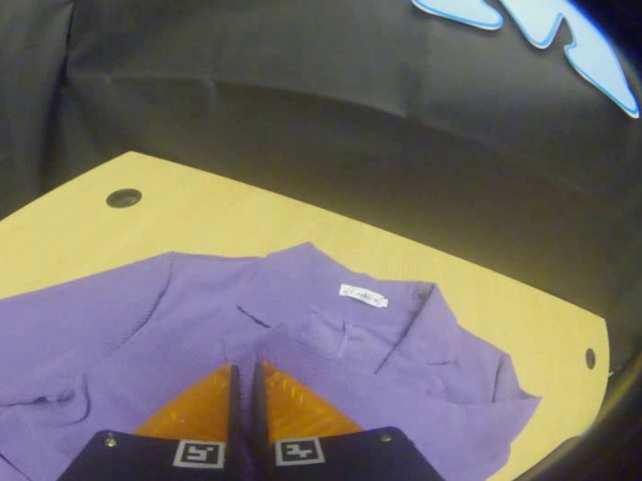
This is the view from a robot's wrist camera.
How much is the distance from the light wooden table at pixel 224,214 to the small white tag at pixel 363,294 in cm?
About 21.7 centimeters.

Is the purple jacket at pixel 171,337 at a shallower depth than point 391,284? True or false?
True.

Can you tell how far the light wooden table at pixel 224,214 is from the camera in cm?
About 37.5 centimeters.

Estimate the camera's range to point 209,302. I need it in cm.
About 24.7 centimeters.

